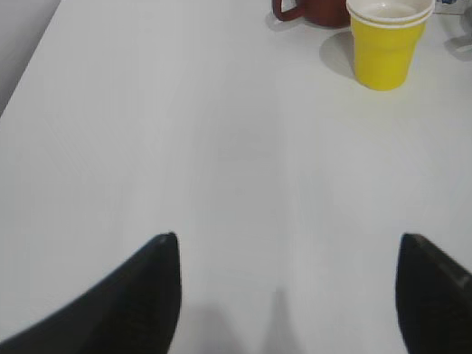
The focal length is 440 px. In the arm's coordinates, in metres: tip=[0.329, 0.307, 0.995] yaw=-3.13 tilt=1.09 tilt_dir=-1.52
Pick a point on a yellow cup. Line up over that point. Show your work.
Yellow cup: at (391, 5)
Going straight down, the gripper lands: below the picture
Error right in the picture ≈ 0.091 m
Error up in the picture ≈ 0.309 m
Picture right, in the arm's axes = (cos(yaw), sin(yaw)) = (cos(-3.13), sin(-3.13)) = (-1.000, -0.012)
Picture up, in the arm's axes = (-sin(yaw), cos(yaw)) = (0.012, -1.000)
Move = error right · picture right + error up · picture up = 0.091 · (-1.000, -0.012) + 0.309 · (0.012, -1.000) = (-0.087, -0.310) m
New position = tip + move = (0.329, 0.307) + (-0.087, -0.310) = (0.242, -0.003) m
Length of the move = √((-0.087)² + (-0.310)²) = 0.322 m
Lined up already (within 0.02 m)? 0.322 ≥ 0.02, so no
